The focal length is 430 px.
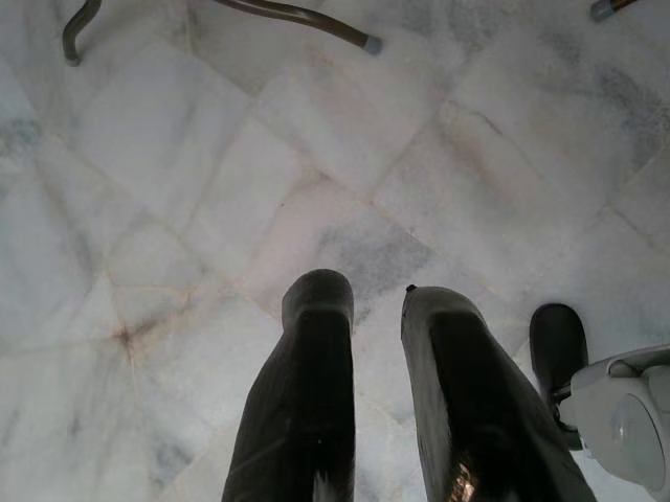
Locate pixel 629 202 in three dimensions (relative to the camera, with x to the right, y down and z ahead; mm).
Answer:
(418, -67, 614)

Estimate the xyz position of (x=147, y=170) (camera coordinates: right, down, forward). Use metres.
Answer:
(-0.374, -0.152, 0.837)

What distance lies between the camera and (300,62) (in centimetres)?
75.0

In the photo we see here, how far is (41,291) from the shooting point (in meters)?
0.90

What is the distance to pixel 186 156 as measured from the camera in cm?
81.0

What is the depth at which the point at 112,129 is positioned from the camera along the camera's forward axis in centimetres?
87.1

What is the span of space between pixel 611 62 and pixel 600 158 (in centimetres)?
14.3

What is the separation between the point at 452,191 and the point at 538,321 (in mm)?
230

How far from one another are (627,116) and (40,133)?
110.3 cm

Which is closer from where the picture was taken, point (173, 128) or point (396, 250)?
point (396, 250)

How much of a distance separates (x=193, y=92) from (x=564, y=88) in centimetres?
64.4

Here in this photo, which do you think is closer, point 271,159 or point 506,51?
point 506,51

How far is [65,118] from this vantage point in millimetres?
904

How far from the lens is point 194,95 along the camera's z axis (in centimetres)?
81.7

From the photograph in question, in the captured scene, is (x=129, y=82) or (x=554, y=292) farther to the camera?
(x=129, y=82)

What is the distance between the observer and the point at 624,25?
0.63 meters

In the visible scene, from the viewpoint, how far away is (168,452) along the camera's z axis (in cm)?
78.8
